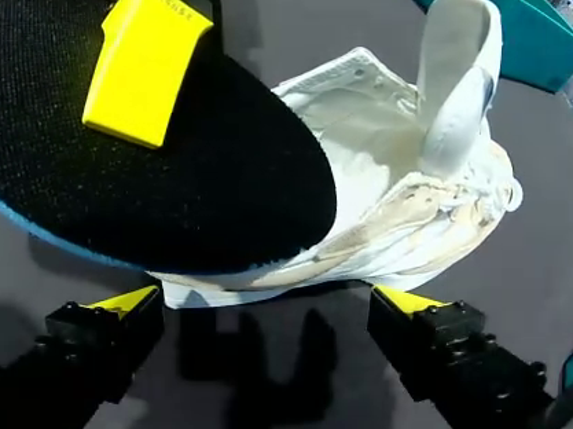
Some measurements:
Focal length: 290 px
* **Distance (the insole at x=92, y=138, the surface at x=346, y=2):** 17 inches
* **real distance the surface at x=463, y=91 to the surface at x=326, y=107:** 3 inches
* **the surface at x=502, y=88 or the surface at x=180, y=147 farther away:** The surface at x=502, y=88
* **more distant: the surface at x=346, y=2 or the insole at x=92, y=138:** The surface at x=346, y=2
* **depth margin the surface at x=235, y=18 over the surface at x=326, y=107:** 6 inches
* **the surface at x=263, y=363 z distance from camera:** 7 inches
